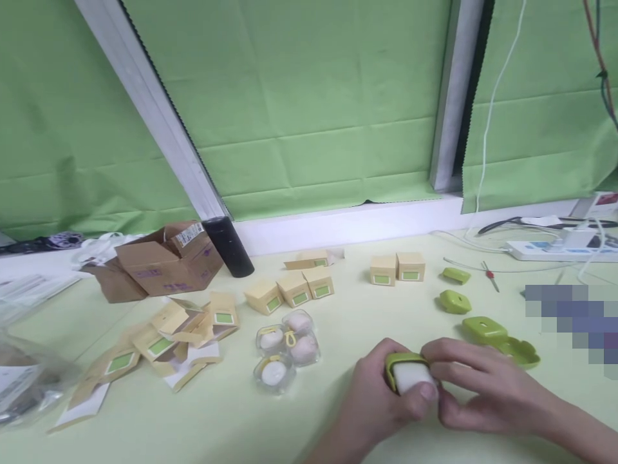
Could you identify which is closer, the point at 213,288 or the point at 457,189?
the point at 213,288

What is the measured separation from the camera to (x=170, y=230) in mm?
628

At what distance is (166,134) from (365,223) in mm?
634

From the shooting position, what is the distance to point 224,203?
2.239 feet

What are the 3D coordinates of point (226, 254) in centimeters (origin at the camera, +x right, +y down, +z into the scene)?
(-21.1, 7.6, 53.0)

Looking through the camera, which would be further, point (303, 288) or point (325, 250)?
point (325, 250)

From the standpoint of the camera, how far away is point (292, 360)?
30.6 cm

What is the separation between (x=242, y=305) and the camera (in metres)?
0.456

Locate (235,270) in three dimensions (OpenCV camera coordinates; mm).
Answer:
(-200, 139, 562)

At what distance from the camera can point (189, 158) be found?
572 millimetres

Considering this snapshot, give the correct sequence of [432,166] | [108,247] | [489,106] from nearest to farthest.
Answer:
[489,106]
[108,247]
[432,166]

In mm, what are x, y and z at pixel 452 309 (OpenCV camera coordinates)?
(252, 181, 360)

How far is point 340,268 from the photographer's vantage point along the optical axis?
553mm

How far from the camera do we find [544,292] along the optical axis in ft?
1.199

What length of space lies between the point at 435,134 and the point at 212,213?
0.752m

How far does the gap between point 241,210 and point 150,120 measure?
1.198ft

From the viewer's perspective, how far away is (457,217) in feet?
2.171

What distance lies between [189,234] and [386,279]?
498mm

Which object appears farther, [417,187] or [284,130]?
[417,187]

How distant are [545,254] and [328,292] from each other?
0.509 metres

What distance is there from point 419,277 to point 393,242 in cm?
20.9

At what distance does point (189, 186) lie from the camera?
62.2 cm

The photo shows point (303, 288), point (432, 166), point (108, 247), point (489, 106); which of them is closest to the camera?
point (303, 288)
